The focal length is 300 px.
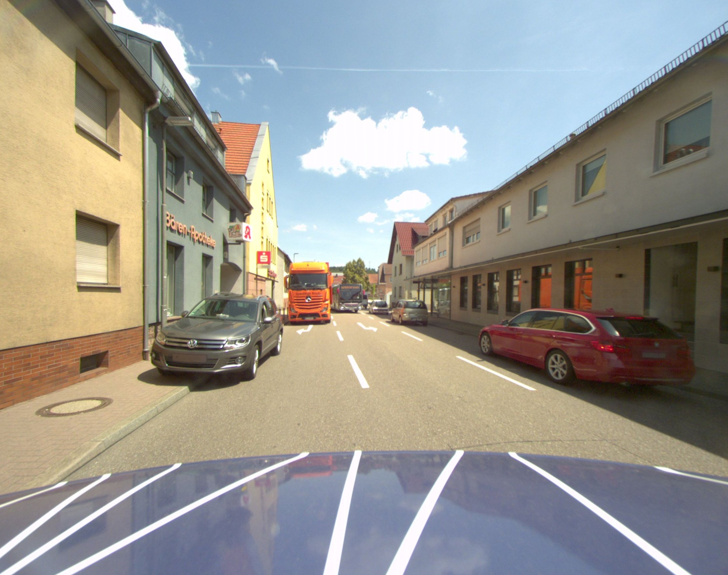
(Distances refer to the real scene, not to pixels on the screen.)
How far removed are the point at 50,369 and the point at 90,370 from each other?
3.79 feet

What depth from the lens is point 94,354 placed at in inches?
209

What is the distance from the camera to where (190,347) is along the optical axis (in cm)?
493

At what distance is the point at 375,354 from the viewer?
863 cm

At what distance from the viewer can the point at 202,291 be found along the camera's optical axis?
1110 centimetres

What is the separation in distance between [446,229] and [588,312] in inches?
522

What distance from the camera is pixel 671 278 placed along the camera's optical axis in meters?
7.94

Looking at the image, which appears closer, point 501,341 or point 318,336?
point 501,341

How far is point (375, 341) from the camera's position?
11.1m

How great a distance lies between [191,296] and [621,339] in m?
10.6

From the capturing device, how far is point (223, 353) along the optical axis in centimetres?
516

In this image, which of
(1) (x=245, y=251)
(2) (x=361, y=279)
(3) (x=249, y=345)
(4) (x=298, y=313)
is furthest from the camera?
(2) (x=361, y=279)

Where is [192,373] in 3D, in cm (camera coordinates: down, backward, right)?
(142, -485, -284)

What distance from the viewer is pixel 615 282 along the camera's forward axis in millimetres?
8806

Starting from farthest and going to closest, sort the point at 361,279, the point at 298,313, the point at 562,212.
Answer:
the point at 361,279
the point at 298,313
the point at 562,212

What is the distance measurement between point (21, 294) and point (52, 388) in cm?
153

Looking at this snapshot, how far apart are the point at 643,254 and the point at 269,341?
979 centimetres

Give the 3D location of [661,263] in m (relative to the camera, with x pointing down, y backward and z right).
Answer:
(-0.60, -7.95, 7.66)

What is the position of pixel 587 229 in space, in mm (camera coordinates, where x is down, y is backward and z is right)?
(-1846, -9881, 7169)

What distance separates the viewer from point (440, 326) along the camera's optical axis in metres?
18.0

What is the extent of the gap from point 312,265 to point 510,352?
13.1 meters

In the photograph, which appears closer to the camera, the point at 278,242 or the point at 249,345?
the point at 249,345
